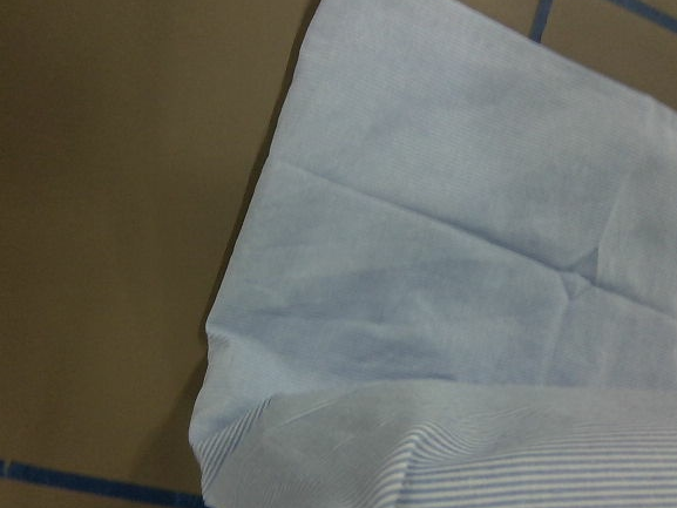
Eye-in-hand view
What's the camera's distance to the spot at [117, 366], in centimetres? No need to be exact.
32 cm.
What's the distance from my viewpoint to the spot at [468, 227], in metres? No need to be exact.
0.36 m.
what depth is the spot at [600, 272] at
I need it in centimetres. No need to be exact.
38 cm.
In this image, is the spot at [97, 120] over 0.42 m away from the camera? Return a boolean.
False
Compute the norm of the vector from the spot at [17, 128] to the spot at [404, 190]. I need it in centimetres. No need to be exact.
23 cm.
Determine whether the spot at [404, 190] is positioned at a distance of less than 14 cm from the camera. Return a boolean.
False
